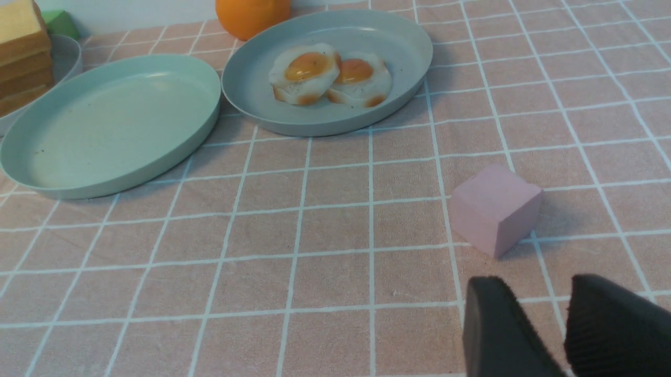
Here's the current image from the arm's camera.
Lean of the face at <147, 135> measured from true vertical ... 89 degrees
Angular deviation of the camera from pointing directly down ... 46 degrees
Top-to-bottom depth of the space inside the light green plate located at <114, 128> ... 2 centimetres
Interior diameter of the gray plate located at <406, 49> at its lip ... 18 centimetres
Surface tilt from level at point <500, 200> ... 1 degree
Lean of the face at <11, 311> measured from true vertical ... 90 degrees
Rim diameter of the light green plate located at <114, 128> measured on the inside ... 18 centimetres
